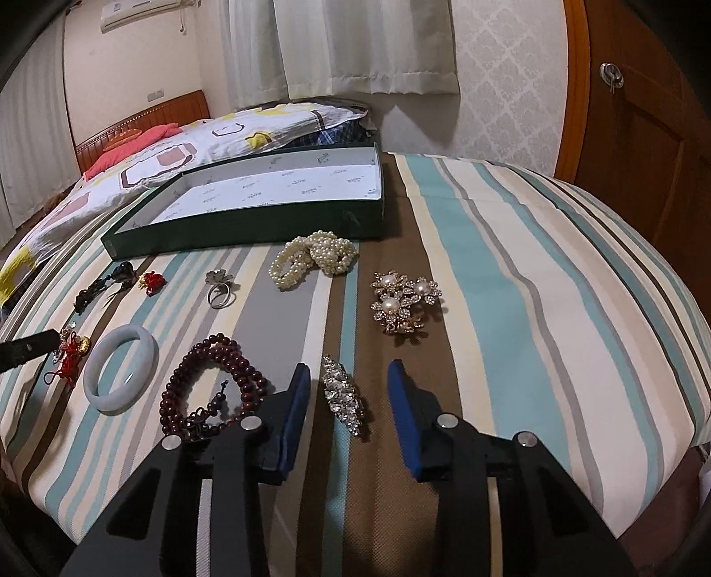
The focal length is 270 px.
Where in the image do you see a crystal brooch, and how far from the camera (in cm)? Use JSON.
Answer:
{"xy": [344, 394], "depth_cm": 11.5}

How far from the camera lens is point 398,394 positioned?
0.09 meters

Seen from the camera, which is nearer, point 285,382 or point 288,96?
point 285,382

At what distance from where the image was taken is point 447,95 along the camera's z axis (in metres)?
0.63

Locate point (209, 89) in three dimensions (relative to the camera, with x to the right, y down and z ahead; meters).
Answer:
(-1.322, -2.070, 1.740)

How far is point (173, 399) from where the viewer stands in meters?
0.12

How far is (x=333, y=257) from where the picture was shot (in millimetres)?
178

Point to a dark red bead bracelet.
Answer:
(208, 391)

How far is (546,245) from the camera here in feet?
0.67

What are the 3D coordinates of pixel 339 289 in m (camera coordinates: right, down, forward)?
(-0.005, -0.010, 0.174)

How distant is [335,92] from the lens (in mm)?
789

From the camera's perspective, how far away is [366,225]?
0.20 metres

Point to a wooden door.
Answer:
[644,111]

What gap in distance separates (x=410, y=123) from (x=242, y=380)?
1.00 metres

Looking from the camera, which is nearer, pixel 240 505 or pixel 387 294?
pixel 240 505

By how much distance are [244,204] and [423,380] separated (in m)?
0.28

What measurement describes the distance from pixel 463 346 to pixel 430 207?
0.555ft

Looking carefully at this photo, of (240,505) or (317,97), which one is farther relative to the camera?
(317,97)

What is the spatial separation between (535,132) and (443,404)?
822 mm

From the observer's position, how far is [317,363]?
136 mm

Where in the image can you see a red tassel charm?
[73, 355]
